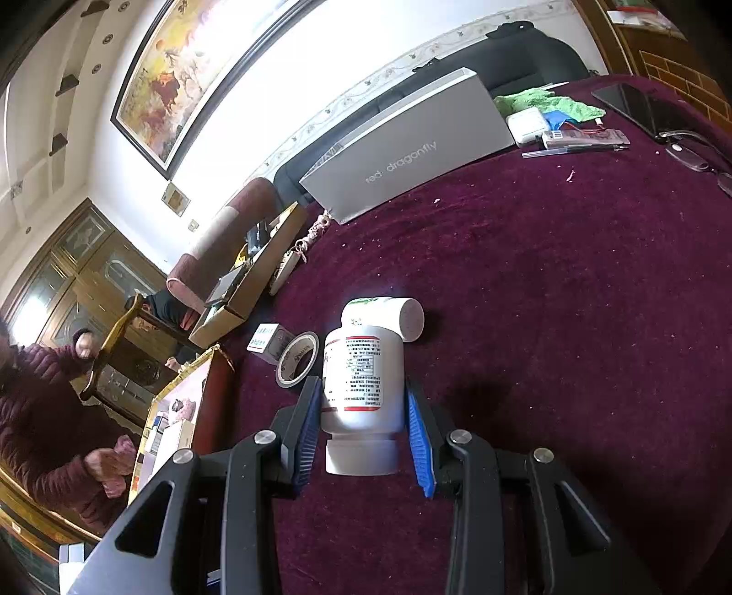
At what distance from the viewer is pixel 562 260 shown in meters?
0.151

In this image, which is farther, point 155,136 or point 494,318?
point 155,136

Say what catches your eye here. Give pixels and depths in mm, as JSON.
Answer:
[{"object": "white bottle", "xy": [364, 380], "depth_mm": 103}]

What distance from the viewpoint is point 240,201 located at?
155.3 centimetres

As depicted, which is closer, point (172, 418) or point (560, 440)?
point (560, 440)

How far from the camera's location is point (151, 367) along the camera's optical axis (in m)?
0.792

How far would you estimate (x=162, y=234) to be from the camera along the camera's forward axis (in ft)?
7.844

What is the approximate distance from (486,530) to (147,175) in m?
2.956

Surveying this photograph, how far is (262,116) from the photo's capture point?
139.6cm

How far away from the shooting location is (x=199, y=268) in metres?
1.269

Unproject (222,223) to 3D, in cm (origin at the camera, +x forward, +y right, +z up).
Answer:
(142.4, -80.5, 50.0)

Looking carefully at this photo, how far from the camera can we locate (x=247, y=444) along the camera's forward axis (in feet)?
0.235

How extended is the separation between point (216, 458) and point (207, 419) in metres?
0.252

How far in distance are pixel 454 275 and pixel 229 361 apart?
31.4 cm

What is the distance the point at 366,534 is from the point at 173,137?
248.6 centimetres

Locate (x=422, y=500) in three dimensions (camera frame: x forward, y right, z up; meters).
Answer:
(0.122, 0.031, -0.099)

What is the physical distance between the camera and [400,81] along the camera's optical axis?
1.124 meters

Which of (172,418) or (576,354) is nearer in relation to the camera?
(576,354)
